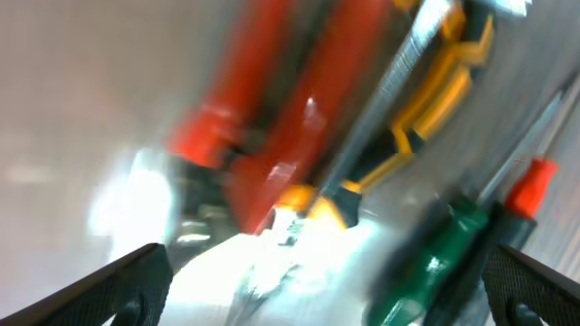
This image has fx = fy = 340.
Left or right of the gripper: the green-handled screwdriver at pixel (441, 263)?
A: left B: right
B
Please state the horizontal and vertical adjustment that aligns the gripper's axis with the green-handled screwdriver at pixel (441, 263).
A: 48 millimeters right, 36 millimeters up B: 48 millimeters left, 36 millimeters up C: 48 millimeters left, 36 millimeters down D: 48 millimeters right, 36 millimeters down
D
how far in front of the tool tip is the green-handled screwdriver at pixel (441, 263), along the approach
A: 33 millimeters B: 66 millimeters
A
